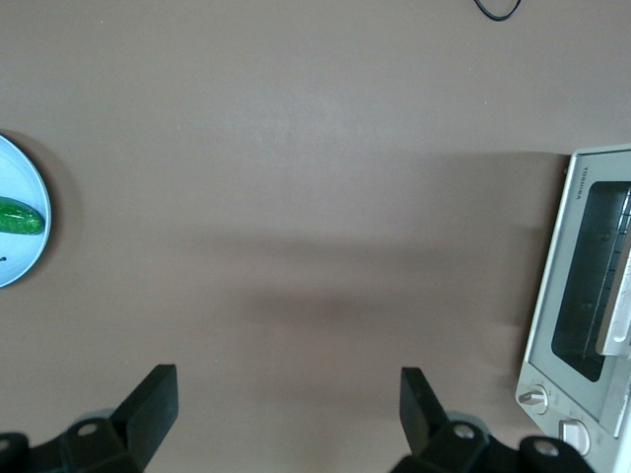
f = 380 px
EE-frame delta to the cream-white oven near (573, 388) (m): 0.31 to the right, 0.16 down and 0.27 forward
